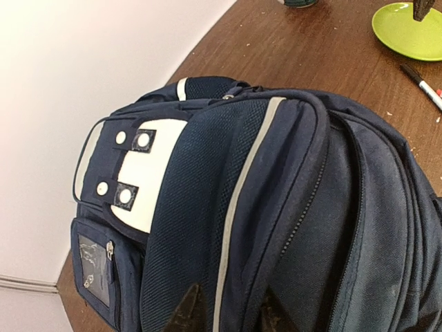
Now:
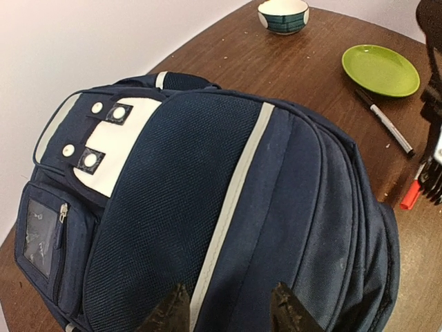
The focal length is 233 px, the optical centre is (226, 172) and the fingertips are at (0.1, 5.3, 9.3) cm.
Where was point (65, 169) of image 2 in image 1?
[104, 208]
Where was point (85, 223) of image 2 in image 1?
[131, 261]
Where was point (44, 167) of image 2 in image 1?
[85, 204]
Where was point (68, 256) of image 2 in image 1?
[122, 290]
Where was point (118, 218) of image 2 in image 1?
[160, 256]
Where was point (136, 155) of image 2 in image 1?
[166, 189]
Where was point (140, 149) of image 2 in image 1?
[169, 181]
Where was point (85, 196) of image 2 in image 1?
[127, 235]
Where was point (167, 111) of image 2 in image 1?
[190, 133]
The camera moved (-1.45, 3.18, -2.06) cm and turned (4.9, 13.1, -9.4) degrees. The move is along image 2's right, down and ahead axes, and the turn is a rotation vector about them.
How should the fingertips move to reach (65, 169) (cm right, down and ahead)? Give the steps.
Match in image 1: (104, 208)
Lens distortion: too large to triangulate
Estimated depth ≈ 20.2 cm
Right of the camera ≈ -16.6 cm
Down from the camera ≈ -0.3 cm
From the fingertips = (right, down, depth) - fingertips = (-16.6, -0.3, 20.2) - (0.1, 5.3, 9.3) = (-16.7, -5.6, 10.9) cm
Between the fingers? no
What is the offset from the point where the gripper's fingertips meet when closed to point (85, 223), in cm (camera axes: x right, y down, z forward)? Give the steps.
Match in image 1: (131, 261)
Lens distortion: significant, but it mostly cancels in the depth
Corrected for the turn = (131, 261) rotated by (-4.9, -13.1, 9.4) degrees = (37, 275)
Disparity in y = 275 - 223 = 52 px
Pixels from centre = 275 - 172 = 103 px
Depth = (focal length * move down - pixels from centre * move ahead) / disparity = (233 * 3.18 - 103 * (-2.06)) / 52 = (740.94 - (-212.18)) / 52 = 953.12 / 52 = 18.3 cm
Right of the camera ≈ -12.9 cm
Down from the camera ≈ 4.6 cm
From the fingertips = (right, down, depth) - fingertips = (-12.9, 4.6, 18.3) - (0.1, 5.3, 9.3) = (-13.0, -0.7, 9.0) cm
Between the fingers? no
